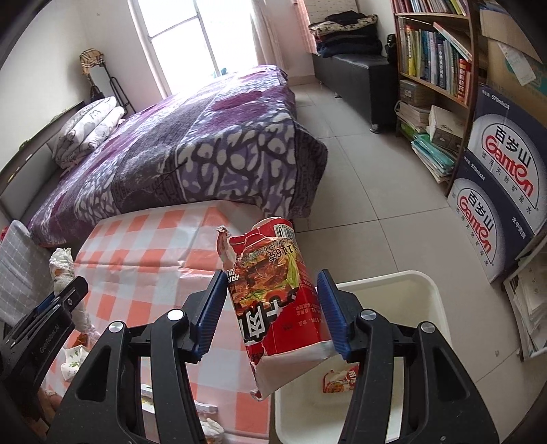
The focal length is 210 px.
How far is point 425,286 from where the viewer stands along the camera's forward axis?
0.744 ft

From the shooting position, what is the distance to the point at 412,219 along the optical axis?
58.9 cm

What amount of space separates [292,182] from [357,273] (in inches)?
11.81

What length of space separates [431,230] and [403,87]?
0.65 m

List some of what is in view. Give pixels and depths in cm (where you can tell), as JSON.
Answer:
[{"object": "torn red snack wrapper", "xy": [276, 300], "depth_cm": 9.5}, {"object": "bookshelf", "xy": [433, 61]}, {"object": "small red packet", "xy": [338, 380], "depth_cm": 32.1}, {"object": "white bin", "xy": [427, 293], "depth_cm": 22.2}]

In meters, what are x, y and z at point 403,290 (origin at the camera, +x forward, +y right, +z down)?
(0.252, 0.187, 0.097)

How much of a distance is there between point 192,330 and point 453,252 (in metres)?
0.72

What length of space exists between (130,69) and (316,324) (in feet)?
9.82

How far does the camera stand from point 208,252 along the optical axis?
1.137 ft

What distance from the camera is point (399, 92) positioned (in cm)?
72.9

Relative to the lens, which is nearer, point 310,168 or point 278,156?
point 278,156

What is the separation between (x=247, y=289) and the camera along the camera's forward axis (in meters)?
0.10

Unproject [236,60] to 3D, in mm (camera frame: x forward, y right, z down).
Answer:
(1837, -418, -1849)

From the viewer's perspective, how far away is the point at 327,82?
4.900ft

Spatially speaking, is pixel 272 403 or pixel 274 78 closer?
pixel 272 403

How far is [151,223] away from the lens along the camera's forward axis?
427mm

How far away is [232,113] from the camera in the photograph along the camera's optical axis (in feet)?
1.70
